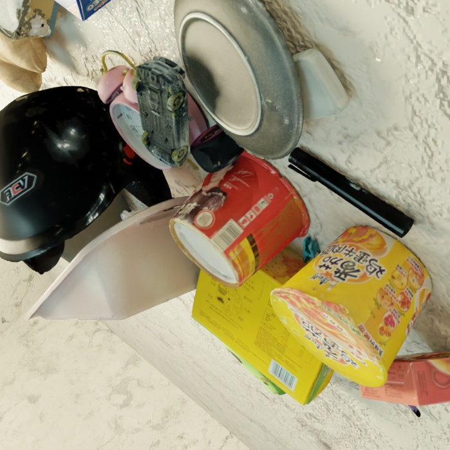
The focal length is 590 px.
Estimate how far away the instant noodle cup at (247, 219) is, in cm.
67.7
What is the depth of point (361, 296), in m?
0.54
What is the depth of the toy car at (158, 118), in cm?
59.2
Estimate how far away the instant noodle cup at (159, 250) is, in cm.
101.6
